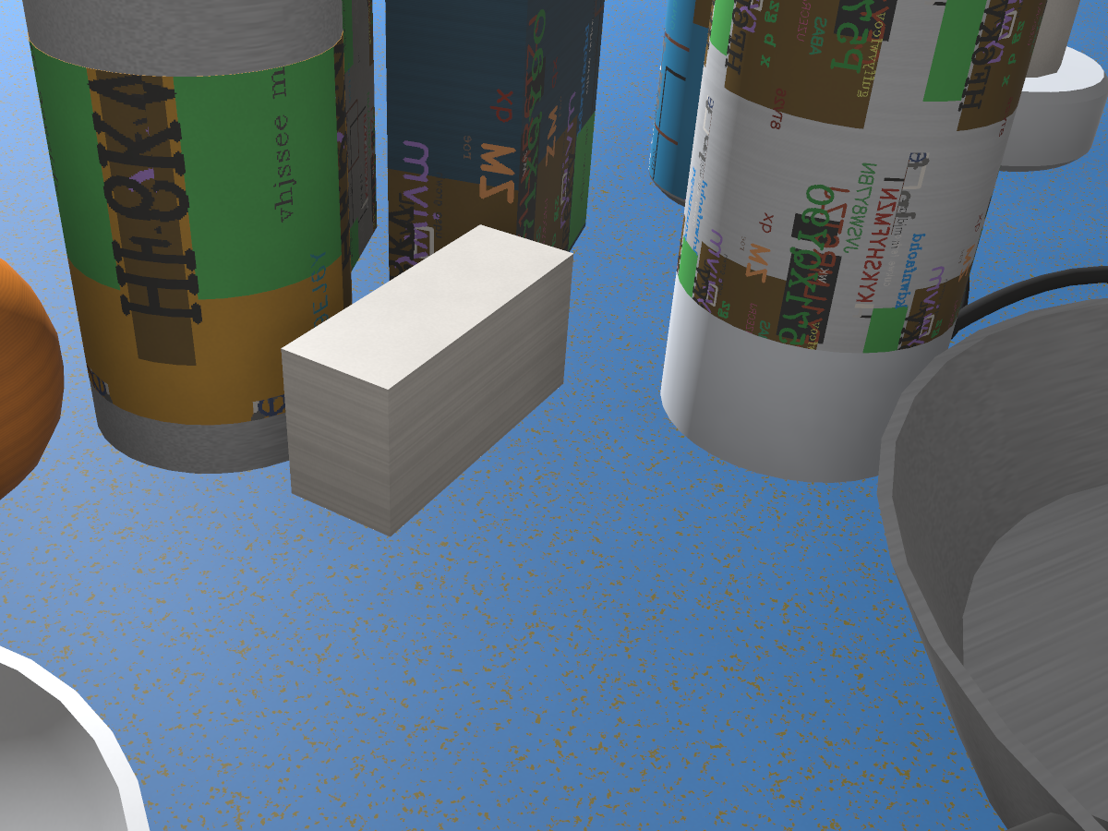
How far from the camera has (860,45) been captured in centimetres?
25.6

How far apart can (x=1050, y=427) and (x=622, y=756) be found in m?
0.150

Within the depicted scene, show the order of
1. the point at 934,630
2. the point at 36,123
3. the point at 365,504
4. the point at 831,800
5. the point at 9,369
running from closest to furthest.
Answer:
the point at 934,630
the point at 831,800
the point at 9,369
the point at 365,504
the point at 36,123

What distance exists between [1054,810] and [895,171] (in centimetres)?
14.4

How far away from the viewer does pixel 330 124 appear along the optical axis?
279 mm

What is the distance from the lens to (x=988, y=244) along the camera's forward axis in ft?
1.485

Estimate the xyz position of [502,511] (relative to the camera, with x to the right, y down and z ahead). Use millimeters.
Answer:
(-13, 24, 300)

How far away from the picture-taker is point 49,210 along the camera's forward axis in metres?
0.425

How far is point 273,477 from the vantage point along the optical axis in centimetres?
30.5

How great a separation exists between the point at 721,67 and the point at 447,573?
135 millimetres

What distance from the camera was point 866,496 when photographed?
12.38 inches

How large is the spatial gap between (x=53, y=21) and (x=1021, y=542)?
25.0 centimetres

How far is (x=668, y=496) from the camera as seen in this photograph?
309mm

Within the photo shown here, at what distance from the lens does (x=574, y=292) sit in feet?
1.310

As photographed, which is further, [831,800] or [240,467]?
[240,467]

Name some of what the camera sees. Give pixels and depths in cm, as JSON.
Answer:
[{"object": "block", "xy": [425, 376], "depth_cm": 27.8}]

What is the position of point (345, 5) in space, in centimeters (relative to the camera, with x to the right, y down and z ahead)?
(-6.1, -12.1, 35.5)

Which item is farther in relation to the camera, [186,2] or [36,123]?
[36,123]
